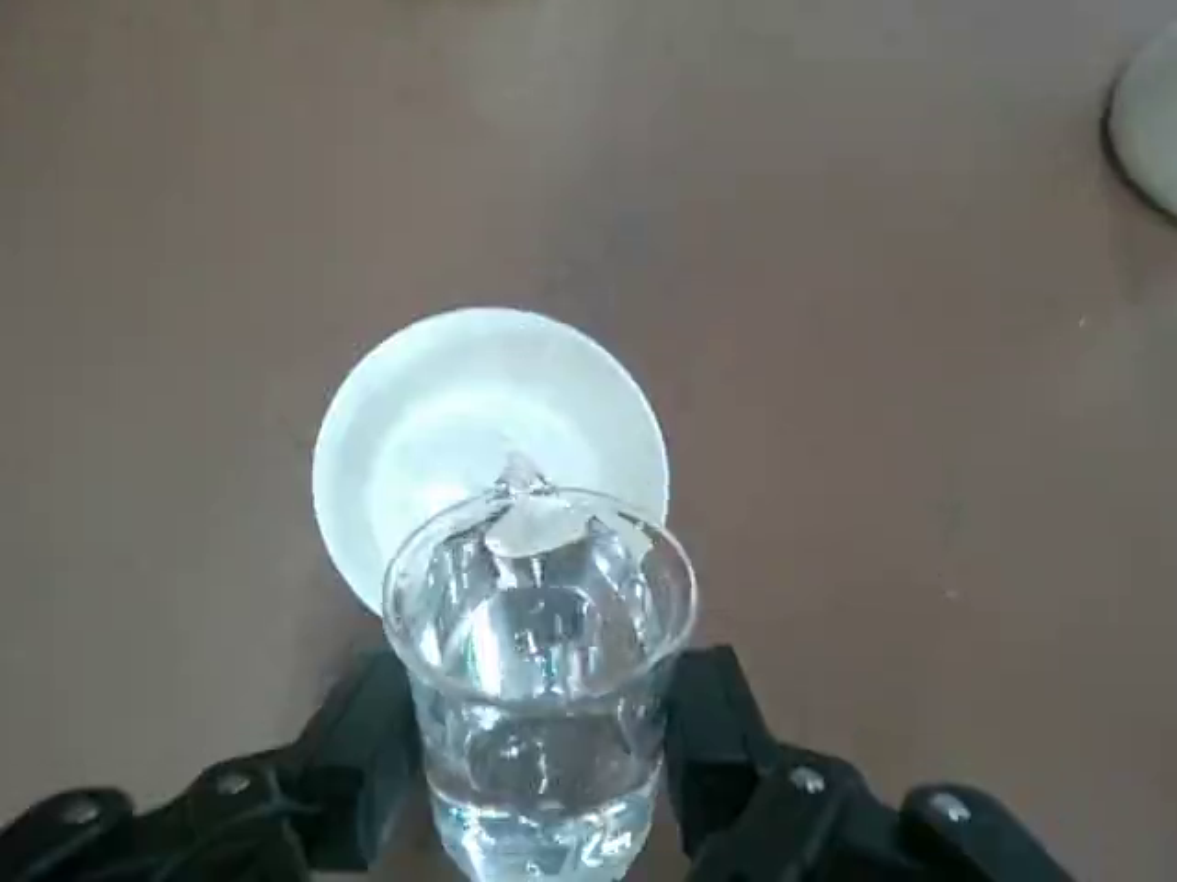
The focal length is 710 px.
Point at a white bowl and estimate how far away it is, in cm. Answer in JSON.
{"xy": [427, 451], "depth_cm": 26.7}
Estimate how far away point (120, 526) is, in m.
0.25
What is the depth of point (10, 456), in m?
0.25
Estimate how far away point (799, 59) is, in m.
0.38
